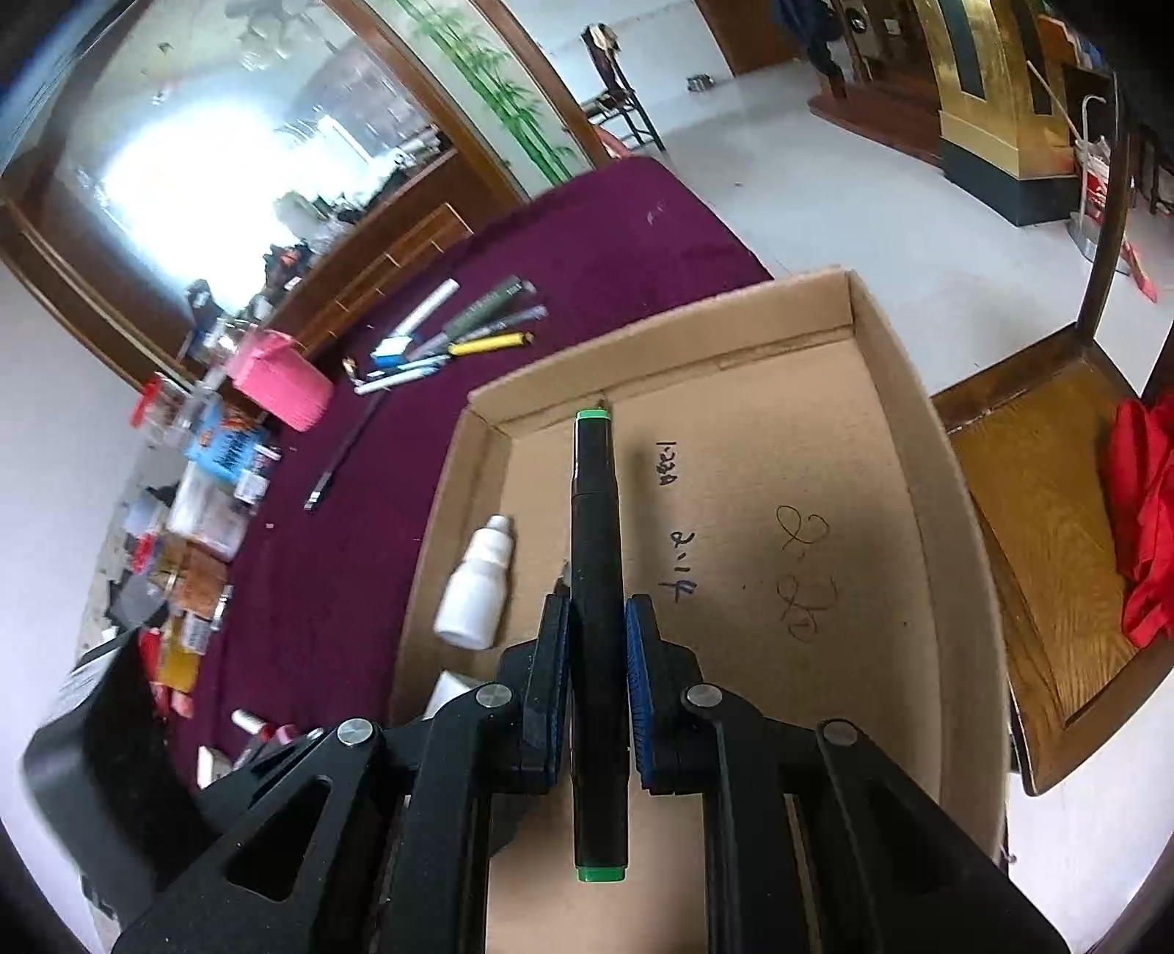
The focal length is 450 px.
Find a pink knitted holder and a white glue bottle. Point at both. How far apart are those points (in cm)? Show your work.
Pink knitted holder: at (266, 369), depth ≈ 40.5 cm
White glue bottle: at (475, 594), depth ≈ 19.0 cm
Offset across the image ≈ 37.0 cm
Depth offset = 40.5 − 19.0 = 21.5 cm
Distance = √(offset across the image² + depth offset²) = √(37.0² + 21.5²) = 42.8 cm
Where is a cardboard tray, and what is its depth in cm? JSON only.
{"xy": [817, 518], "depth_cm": 14.6}
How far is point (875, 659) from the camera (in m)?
0.11
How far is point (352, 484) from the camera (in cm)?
35.3
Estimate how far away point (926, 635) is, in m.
0.11
